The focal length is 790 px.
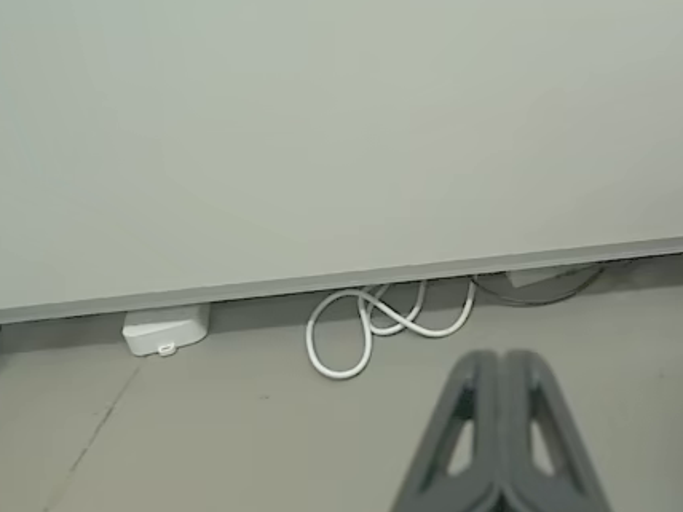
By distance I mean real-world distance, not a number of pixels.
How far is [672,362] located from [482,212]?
250 mm

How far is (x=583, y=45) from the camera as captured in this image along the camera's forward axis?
0.692 meters

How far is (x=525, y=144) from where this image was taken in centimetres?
75.6

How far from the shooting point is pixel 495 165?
2.549ft

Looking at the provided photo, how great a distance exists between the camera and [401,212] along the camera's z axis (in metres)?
0.828

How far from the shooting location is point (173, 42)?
773 millimetres

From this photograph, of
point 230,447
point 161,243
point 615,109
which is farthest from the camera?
point 161,243

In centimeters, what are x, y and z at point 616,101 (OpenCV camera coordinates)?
(25.6, -14.8, 71.3)

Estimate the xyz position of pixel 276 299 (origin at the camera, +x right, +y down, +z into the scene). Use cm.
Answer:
(-8.0, 5.5, 102.0)

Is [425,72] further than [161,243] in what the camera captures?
No

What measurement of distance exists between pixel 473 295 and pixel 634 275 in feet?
0.629

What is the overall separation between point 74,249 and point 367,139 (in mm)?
366

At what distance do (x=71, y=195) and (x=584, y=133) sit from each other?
0.538m

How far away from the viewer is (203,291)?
0.940m

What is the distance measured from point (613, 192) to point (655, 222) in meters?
0.059

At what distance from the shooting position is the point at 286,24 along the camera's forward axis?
742 millimetres

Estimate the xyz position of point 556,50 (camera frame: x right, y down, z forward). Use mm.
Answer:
(193, -188, 701)

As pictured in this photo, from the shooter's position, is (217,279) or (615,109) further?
(217,279)

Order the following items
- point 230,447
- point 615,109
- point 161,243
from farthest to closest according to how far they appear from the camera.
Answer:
1. point 161,243
2. point 230,447
3. point 615,109

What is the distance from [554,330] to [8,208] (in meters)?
0.599

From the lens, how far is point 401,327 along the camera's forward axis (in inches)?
35.38

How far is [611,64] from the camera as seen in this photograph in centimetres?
69.6

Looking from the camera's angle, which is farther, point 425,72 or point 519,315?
point 519,315
